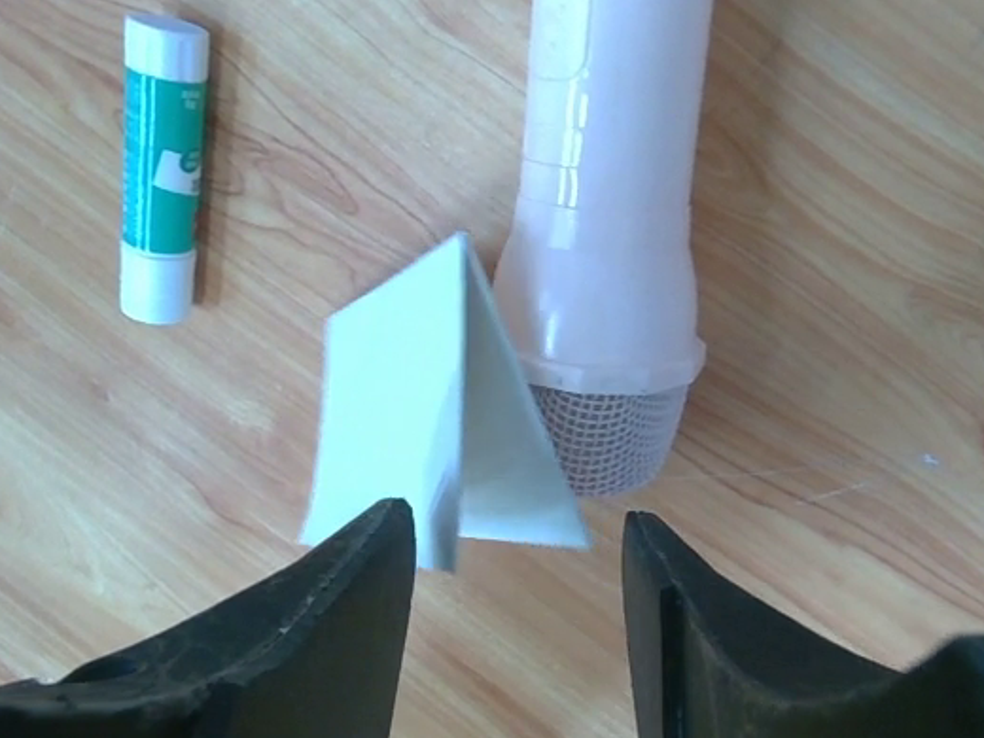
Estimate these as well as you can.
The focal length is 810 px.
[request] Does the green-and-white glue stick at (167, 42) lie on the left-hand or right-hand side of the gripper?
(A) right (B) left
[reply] (B) left
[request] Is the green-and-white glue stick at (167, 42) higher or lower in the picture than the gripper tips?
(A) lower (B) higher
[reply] (B) higher
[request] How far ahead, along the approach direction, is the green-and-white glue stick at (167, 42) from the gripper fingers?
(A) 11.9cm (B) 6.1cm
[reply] (A) 11.9cm
